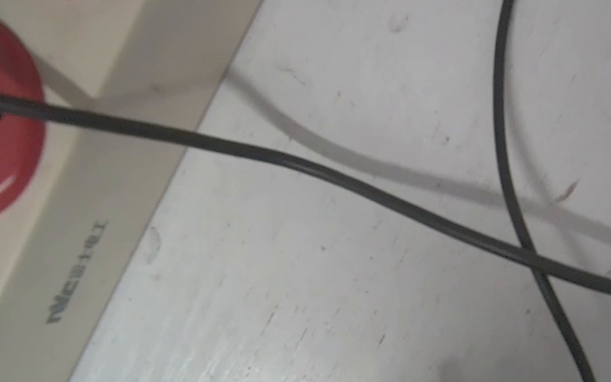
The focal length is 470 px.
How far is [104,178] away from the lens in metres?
0.11

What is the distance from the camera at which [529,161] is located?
9.7cm

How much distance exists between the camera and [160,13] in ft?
0.33

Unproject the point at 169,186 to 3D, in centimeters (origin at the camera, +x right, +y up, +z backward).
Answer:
(-3.0, 0.0, -12.3)

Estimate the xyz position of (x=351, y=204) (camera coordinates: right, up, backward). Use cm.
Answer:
(1.1, -0.3, -10.9)

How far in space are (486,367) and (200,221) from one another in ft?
0.24

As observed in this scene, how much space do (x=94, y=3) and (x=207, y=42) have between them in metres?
0.02

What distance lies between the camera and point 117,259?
121 mm

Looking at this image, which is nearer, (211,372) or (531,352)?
(531,352)

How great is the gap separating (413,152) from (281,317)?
4.8cm

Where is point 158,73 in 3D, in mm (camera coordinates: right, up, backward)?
(-28, 21, -107)

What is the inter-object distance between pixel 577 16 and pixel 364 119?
0.166 feet

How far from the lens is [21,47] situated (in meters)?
0.10

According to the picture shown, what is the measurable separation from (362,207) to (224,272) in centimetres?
3.6

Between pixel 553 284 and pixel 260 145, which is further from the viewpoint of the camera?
pixel 260 145

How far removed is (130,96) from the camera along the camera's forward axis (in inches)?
4.13

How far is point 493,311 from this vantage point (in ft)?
0.32

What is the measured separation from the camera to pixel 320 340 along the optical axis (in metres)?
0.11

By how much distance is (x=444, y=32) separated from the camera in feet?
0.34

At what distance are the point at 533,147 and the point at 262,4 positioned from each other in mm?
69
